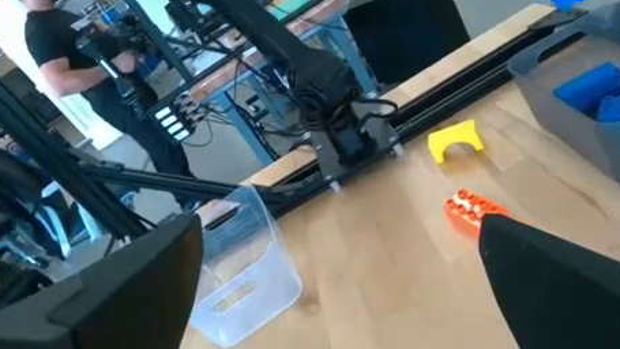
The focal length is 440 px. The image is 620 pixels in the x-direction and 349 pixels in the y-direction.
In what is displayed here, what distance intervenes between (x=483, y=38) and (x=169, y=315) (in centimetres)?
79.8

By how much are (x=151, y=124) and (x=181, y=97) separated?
0.216 metres

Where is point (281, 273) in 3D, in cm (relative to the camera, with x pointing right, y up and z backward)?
(-3.3, -11.2, -50.4)

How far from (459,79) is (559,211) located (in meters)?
0.313

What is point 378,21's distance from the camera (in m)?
2.561

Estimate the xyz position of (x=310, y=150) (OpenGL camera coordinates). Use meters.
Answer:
(0.000, 0.044, -0.791)

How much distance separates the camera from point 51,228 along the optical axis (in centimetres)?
220.7

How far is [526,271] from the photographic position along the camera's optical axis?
0.090 meters

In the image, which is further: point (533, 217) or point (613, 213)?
point (533, 217)

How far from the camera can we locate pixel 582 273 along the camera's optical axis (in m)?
0.075

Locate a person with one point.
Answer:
(59, 44)

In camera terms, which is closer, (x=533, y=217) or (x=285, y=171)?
(x=533, y=217)

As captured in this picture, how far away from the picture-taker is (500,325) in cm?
36.7

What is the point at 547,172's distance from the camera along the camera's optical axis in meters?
0.464

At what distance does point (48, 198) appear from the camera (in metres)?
2.152

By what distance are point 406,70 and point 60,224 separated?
6.908ft

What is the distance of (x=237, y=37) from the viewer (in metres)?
1.956

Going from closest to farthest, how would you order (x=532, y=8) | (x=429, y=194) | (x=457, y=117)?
(x=429, y=194), (x=457, y=117), (x=532, y=8)
